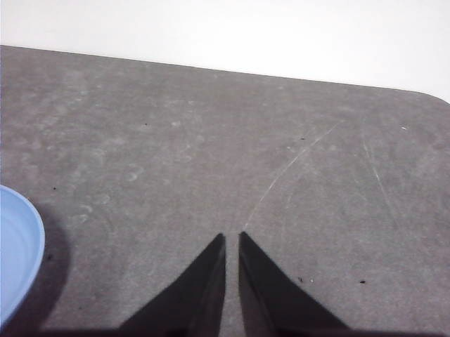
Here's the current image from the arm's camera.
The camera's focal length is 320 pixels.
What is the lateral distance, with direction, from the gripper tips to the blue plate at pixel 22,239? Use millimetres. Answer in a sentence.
The horizontal offset in the image from the tool tip to the blue plate is 160 millimeters left.

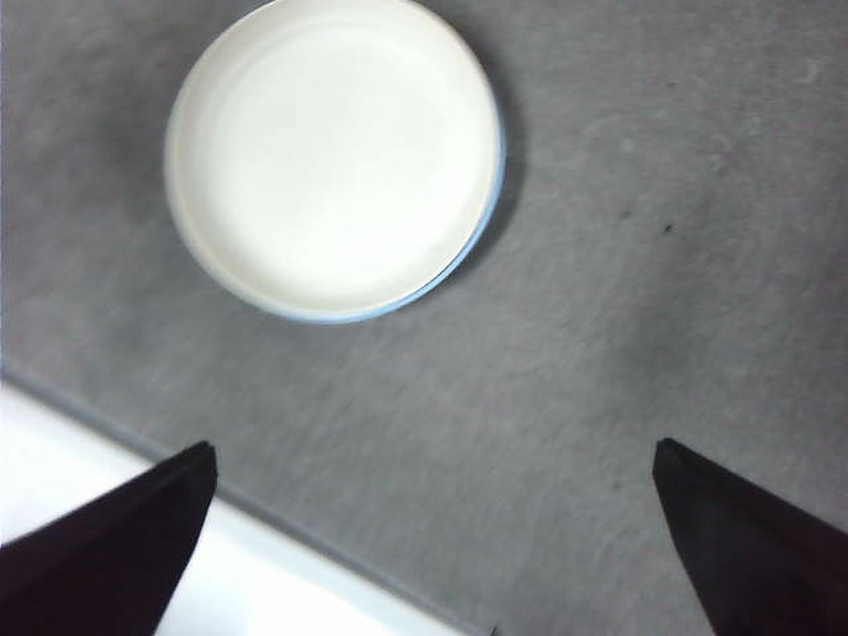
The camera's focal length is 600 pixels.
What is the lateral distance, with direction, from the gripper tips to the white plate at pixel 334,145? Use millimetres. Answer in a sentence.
The horizontal offset in the image from the tool tip to the white plate is 64 millimeters left.

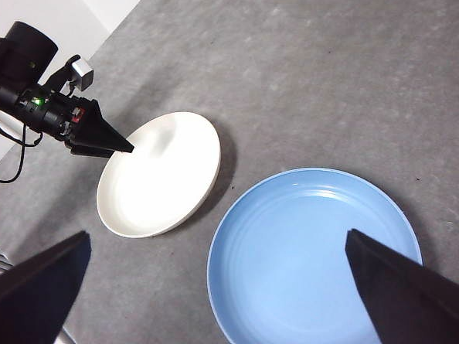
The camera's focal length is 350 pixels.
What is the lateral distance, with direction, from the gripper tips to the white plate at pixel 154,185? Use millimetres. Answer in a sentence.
The horizontal offset in the image from the tool tip to the white plate at pixel 154,185 is 91 millimeters left.

